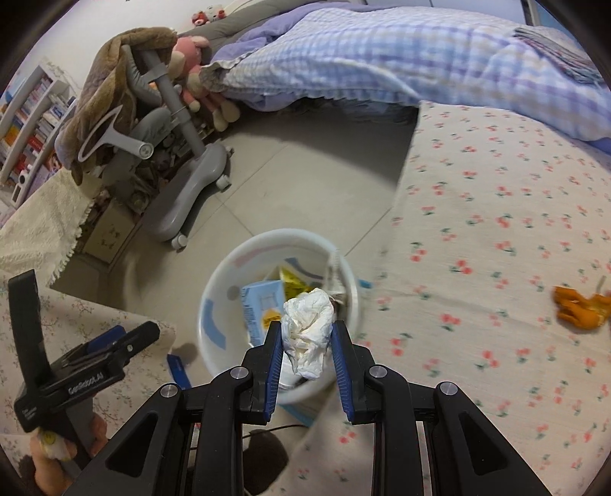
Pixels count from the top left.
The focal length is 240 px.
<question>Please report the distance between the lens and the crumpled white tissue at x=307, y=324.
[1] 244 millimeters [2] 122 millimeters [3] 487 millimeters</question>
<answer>[2]</answer>
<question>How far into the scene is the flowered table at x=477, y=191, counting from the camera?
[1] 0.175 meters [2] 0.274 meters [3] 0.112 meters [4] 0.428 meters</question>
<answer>[1]</answer>
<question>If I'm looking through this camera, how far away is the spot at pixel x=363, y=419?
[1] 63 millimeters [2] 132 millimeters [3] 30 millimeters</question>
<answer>[1]</answer>
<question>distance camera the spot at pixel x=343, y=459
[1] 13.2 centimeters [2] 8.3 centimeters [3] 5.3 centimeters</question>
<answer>[1]</answer>
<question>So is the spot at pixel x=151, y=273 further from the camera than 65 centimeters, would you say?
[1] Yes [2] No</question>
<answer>[1]</answer>
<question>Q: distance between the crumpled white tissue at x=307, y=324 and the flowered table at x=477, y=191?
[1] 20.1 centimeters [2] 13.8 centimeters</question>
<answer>[1]</answer>
